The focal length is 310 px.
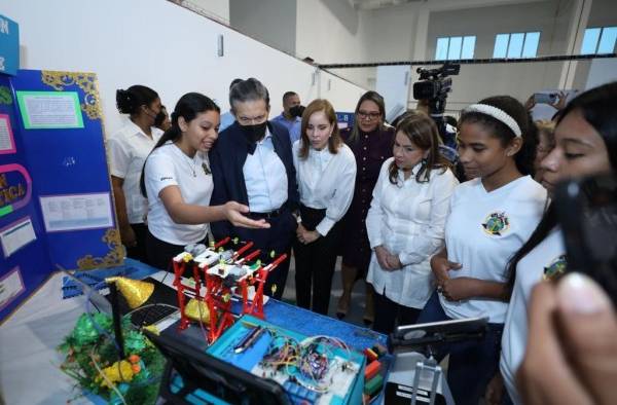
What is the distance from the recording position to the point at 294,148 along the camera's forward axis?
6.39 feet

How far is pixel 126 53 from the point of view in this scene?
2.29 m

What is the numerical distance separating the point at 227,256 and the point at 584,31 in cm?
1031

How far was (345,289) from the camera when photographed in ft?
8.23

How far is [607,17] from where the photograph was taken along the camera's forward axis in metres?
7.68

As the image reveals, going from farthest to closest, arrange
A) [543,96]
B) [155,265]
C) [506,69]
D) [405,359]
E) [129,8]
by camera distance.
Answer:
[506,69], [543,96], [129,8], [155,265], [405,359]

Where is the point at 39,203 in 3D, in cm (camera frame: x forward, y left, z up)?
(154, 136, 0)

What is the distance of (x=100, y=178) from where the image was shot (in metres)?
1.67

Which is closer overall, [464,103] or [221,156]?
[221,156]

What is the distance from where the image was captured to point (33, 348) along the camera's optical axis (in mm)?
1051

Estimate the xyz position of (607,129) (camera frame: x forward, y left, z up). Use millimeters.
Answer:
(573, -560, 138)

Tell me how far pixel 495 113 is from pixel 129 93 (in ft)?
7.05

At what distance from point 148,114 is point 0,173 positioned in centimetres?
96

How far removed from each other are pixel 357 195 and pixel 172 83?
1.99 m

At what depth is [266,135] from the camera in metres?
1.67

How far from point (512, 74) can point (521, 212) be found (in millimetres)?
10305

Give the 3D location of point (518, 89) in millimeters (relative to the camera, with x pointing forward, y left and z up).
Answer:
(9039, -6221, 3331)

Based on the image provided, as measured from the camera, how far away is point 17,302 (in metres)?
1.30

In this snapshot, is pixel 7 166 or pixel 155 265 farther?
pixel 155 265

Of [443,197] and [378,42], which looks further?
[378,42]

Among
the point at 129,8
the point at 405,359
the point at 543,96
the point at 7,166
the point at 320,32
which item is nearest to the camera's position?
the point at 405,359

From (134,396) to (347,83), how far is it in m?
7.86

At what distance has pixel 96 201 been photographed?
5.54 feet
